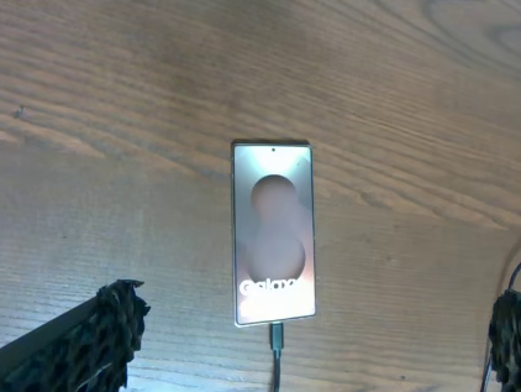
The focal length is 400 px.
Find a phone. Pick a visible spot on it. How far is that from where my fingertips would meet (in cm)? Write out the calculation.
Where the fingertips would meet: pixel (312, 314), depth ≈ 9.5 cm
Phone: pixel (270, 163), depth ≈ 37.6 cm
Forward = object depth − fingertip depth = 37.6 − 9.5 = 28.1 cm
Right of the fingertips ≈ -4.2 cm
Down from the fingertips ≈ -4.2 cm
Straight-line distance = √(forward² + right² + down²) = √(28.1² + (-4.2)² + (-4.2)²) = 28.7 cm
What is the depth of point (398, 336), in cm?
41.9
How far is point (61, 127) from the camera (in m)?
0.322
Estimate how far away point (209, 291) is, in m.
0.353
